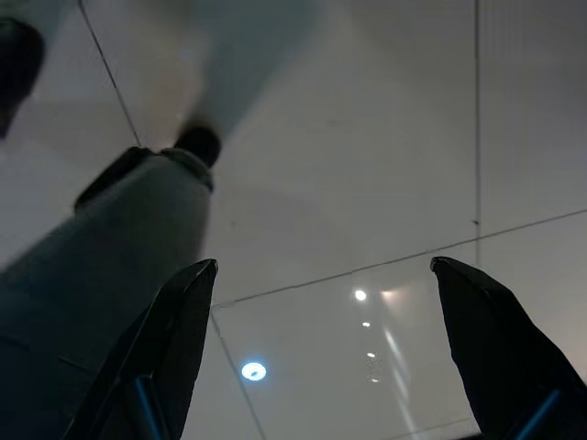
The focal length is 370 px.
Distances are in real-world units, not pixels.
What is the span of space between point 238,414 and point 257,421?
52 millimetres

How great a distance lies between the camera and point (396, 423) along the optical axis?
3.229 feet

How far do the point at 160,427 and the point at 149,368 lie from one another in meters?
0.014

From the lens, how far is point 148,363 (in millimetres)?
69

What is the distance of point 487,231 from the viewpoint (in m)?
0.806

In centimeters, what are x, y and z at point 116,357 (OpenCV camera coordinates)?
(-3.5, 2.8, 7.2)

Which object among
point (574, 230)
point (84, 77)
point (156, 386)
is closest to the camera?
point (156, 386)

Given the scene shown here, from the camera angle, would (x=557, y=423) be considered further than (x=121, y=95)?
No

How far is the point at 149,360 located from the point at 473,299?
0.074 meters

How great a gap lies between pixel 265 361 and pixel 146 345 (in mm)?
853

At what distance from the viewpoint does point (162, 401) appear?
0.070 meters

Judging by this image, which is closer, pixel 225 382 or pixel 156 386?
pixel 156 386

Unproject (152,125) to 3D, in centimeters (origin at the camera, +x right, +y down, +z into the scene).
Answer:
(-23.3, -14.8, 61.1)

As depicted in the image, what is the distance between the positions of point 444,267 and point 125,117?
2.008ft

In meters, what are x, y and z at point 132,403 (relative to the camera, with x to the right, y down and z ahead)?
(-0.029, 0.034, 0.066)

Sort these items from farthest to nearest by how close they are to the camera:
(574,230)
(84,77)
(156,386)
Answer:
(574,230)
(84,77)
(156,386)

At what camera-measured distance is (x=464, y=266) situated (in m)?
0.104

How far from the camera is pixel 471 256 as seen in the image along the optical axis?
0.819 m

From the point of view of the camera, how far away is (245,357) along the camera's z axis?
33.61 inches

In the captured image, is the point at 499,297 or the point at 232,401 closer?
the point at 499,297

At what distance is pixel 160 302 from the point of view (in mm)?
84

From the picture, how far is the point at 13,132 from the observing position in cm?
59.3
